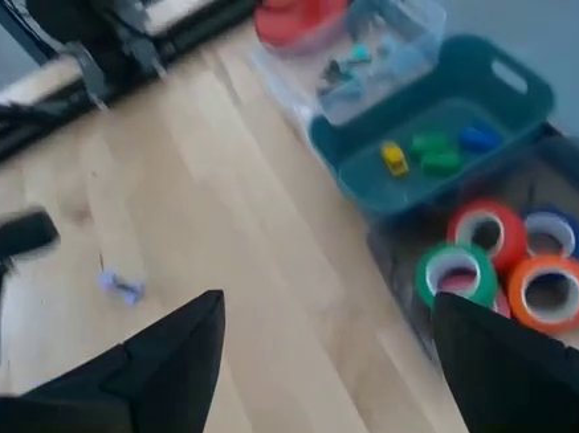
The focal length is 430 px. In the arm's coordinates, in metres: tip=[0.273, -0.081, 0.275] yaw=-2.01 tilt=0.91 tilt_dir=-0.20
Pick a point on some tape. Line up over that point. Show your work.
Tape: pixel (561, 318)
Spot straight below the gripper: (407, 426)
Gap right in the picture ≈ 0.126 m
Gap up in the picture ≈ 0.069 m
Picture right, in the arm's axes = (cos(yaw), sin(yaw)) = (cos(-2.01), sin(-2.01)) = (-0.425, -0.905)
Picture up, in the arm's axes = (-sin(yaw), cos(yaw)) = (0.905, -0.425)
Move = gap right × picture right + gap up × picture up = 0.126 × (-0.425, -0.905) + 0.069 × (0.905, -0.425) = (0.009, -0.143) m
Target = tip + move = (0.273, -0.081) + (0.009, -0.143) = (0.282, -0.224) m
Distance to move = √(0.009² + (-0.143)²) = 0.143 m
Lined up to begin with (within 0.02 m)? 0.143 ≥ 0.02, so no
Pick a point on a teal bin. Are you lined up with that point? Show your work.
Teal bin: pixel (481, 88)
Spot straight below the gripper: (407, 426)
Gap right in the picture ≈ 0.119 m
Gap up in the picture ≈ 0.328 m
Picture right, in the arm's axes = (cos(yaw), sin(yaw)) = (cos(-2.01), sin(-2.01)) = (-0.425, -0.905)
Picture up, in the arm's axes = (-sin(yaw), cos(yaw)) = (0.905, -0.425)
Move = gap right × picture right + gap up × picture up = 0.119 × (-0.425, -0.905) + 0.328 × (0.905, -0.425) = (0.246, -0.247) m
Target = tip + move = (0.273, -0.081) + (0.246, -0.247) = (0.519, -0.328) m
Distance to move = √(0.246² + (-0.247)²) = 0.349 m
Lined up (within 0.02 m)? 0.349 ≥ 0.02, so no
